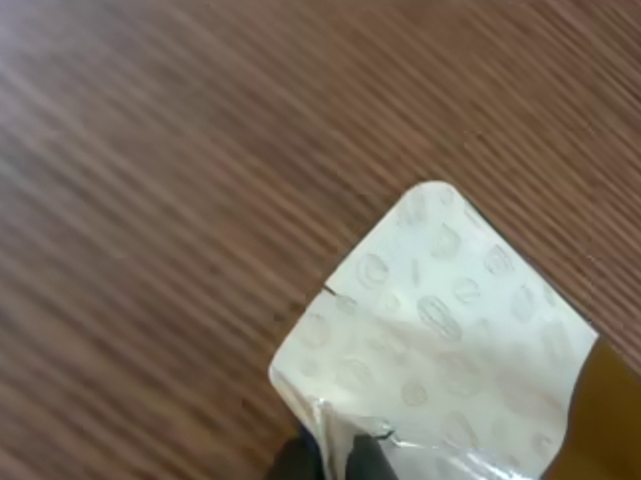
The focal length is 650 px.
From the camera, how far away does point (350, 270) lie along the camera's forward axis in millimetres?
106

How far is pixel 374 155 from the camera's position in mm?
109

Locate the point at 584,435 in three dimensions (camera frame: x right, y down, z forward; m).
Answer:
(0.046, 0.034, 0.111)

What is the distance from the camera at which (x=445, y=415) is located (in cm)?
10.6

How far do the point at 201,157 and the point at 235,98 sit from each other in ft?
0.037

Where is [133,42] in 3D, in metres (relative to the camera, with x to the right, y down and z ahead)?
(-0.029, -0.031, 0.102)

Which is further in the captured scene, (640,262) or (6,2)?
(640,262)

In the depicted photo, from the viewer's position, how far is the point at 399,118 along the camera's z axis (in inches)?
4.35

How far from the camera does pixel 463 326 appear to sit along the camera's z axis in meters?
0.109

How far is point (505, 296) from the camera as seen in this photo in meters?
0.111

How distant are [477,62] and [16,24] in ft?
0.250

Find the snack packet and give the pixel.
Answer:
[457, 334]

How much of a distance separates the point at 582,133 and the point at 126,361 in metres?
0.089

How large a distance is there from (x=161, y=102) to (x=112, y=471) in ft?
0.185

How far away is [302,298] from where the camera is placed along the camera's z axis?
10.4 centimetres

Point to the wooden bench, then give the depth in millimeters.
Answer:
[0, 114], 96 millimeters

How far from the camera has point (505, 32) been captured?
0.117m
